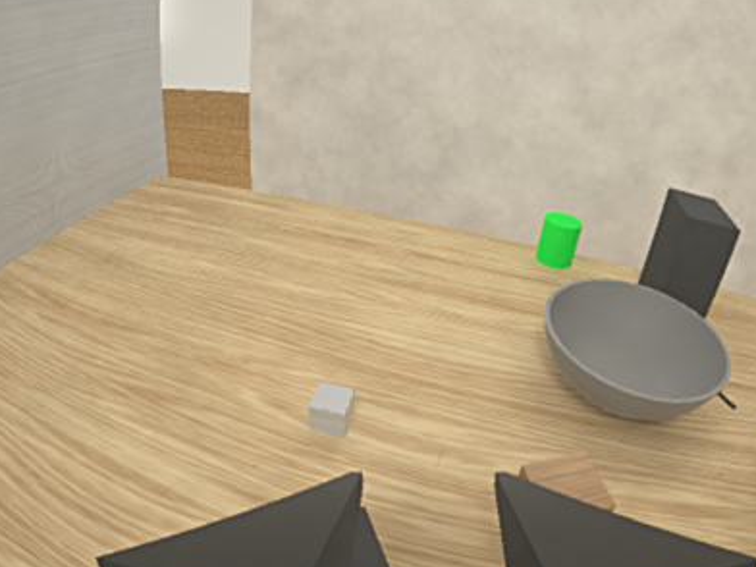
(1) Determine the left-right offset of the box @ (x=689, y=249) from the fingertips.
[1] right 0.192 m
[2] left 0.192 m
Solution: 1
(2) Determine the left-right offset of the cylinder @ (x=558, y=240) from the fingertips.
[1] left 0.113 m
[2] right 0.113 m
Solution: 2
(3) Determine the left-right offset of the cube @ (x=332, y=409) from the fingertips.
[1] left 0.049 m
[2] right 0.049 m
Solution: 1
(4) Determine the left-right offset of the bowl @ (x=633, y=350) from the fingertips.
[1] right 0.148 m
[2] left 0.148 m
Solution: 1
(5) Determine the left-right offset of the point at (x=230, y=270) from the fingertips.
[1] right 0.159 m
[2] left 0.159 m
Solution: 2
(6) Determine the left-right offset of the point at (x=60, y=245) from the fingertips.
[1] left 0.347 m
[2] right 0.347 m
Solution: 1
